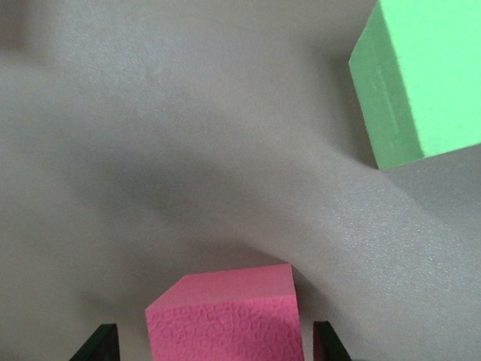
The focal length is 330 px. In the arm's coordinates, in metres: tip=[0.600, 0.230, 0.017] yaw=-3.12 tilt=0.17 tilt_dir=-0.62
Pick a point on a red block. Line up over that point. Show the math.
Red block: pixel (229, 343)
Spot straight below the gripper: (217, 327)
Error right in the image ≈ 0.012 m
Error up in the image ≈ 0.008 m (measured in the arm's xy plane; from this camera angle, the point appears below the landing spot)
Image right, in the arm's axes = (cos(yaw), sin(yaw)) = (cos(-3.12), sin(-3.12)) = (-1.000, -0.022)
Image up, in the arm's axes = (-sin(yaw), cos(yaw)) = (0.022, -1.000)
Move = error right × image right + error up × image up = 0.012 × (-1.000, -0.022) + 0.008 × (0.022, -1.000) = (-0.012, -0.008) m
New position = tip + move = (0.600, 0.230) + (-0.012, -0.008) = (0.588, 0.222) m
Distance to move = √((-0.012)² + (-0.008)²) = 0.014 m
Lined up before moving (within 0.02 m)? 0.014 < 0.02, so yes
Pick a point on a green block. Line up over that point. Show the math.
Green block: pixel (438, 81)
Spot straight below the gripper: (217, 327)
Error right in the image ≈ 0.087 m
Error up in the image ≈ 0.103 m
Image right, in the arm's axes = (cos(yaw), sin(yaw)) = (cos(-3.12), sin(-3.12)) = (-1.000, -0.022)
Image up, in the arm's axes = (-sin(yaw), cos(yaw)) = (0.022, -1.000)
Move = error right × image right + error up × image up = 0.087 × (-1.000, -0.022) + 0.103 × (0.022, -1.000) = (-0.085, -0.105) m
New position = tip + move = (0.600, 0.230) + (-0.085, -0.105) = (0.515, 0.125) m
Distance to move = √((-0.085)² + (-0.105)²) = 0.135 m
Lined up before moving (within 0.02 m)? 0.135 ≥ 0.02, so no
